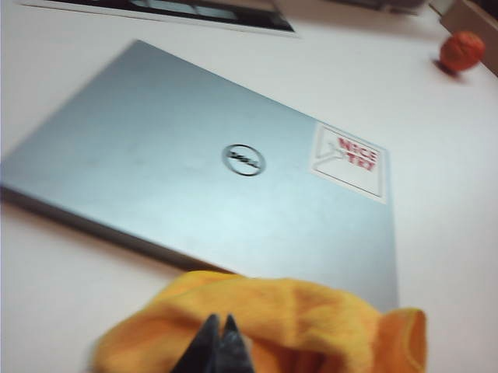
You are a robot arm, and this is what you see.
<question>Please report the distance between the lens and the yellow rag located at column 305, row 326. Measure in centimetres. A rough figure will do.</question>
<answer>20 centimetres</answer>
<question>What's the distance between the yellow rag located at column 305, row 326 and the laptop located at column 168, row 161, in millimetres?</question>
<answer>176 millimetres</answer>
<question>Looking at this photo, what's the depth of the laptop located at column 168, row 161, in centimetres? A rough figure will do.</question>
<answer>30 centimetres</answer>
